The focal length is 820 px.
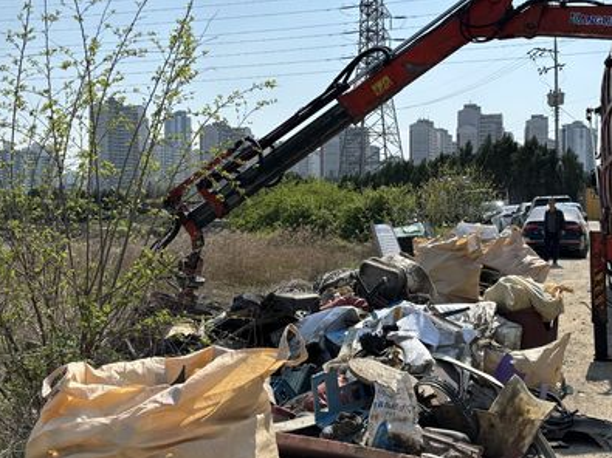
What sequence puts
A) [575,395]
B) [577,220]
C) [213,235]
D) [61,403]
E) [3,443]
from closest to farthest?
[61,403], [3,443], [575,395], [213,235], [577,220]

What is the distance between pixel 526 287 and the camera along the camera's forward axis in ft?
25.8

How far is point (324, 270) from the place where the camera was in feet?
51.3

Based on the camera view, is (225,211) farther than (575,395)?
Yes

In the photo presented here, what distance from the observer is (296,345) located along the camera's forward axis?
667cm

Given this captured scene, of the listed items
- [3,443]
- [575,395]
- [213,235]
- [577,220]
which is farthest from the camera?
[577,220]

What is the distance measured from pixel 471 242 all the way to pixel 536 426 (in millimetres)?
4845

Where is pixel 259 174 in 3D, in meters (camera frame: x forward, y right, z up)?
(8.75, -0.48, 0.58)

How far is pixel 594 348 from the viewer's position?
852cm

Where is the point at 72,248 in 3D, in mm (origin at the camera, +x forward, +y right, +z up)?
(5299, -1452, -120)

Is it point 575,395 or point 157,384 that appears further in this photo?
point 575,395

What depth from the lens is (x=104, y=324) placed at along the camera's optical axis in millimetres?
5189

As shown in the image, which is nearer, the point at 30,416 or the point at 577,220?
the point at 30,416

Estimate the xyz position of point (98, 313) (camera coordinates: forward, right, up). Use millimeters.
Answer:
(5127, -1248, -510)

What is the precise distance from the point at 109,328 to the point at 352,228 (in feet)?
57.0

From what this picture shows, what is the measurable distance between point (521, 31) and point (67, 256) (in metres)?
4.95

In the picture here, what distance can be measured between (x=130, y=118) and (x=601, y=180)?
7445mm

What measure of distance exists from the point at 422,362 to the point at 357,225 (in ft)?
55.9

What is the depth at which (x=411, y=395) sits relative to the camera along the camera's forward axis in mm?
4734

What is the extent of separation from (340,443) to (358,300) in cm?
387

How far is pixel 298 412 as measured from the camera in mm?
5689

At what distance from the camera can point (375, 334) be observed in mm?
6205

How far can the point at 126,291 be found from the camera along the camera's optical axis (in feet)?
17.2
